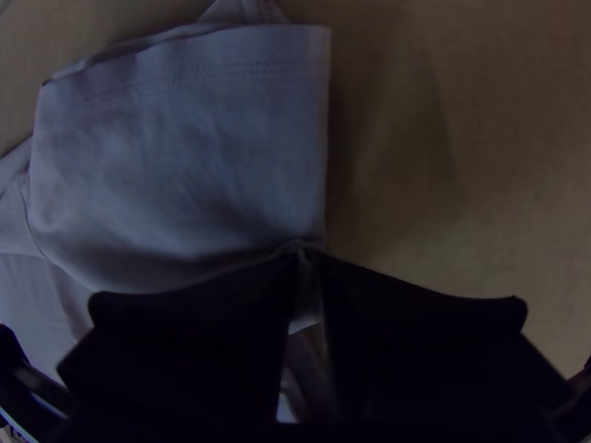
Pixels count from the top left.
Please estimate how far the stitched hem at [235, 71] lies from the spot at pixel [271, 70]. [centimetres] About 1.2 cm apart.
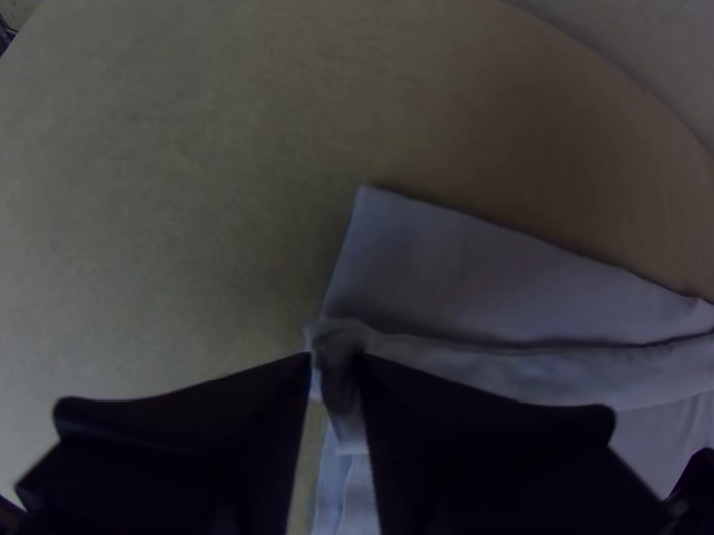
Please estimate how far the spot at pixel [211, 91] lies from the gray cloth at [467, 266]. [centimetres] About 15.1 cm apart.
